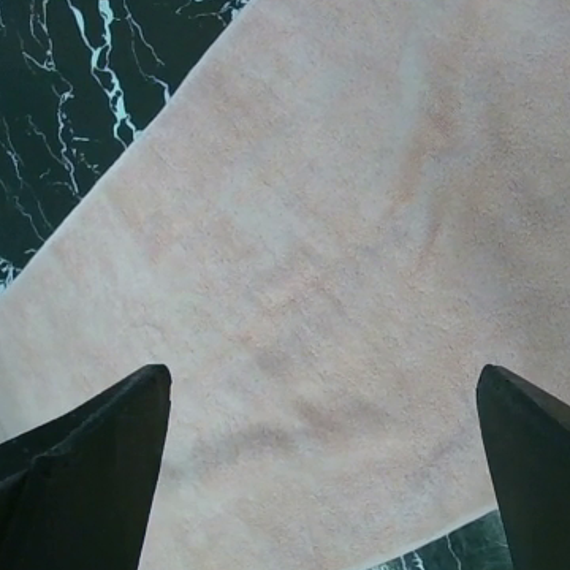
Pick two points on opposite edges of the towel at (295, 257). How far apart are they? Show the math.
Actual size ≈ 34.5 cm
Edges: (204, 56), (423, 541)
Size in pixels = √((423 - 204)² + (541 - 56)²) = 532 px
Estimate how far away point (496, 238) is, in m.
0.336
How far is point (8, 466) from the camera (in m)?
0.086
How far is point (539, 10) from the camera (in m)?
0.309
